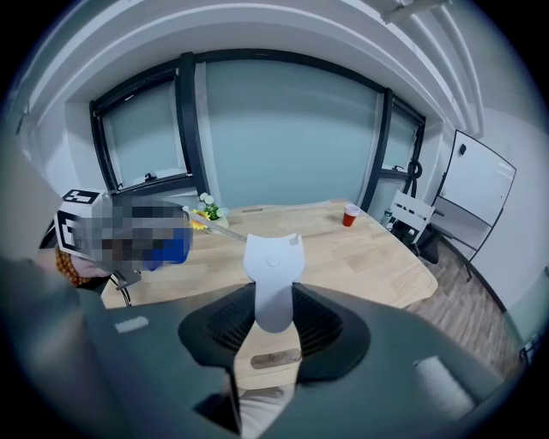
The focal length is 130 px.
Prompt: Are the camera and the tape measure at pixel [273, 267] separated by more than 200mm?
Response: no

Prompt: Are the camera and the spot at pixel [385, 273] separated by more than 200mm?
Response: yes

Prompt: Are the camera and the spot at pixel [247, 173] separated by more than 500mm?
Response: yes

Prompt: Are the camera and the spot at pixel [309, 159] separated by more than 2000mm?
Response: no

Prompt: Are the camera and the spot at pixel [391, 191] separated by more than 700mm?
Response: yes

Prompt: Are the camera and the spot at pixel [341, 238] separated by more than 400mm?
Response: yes

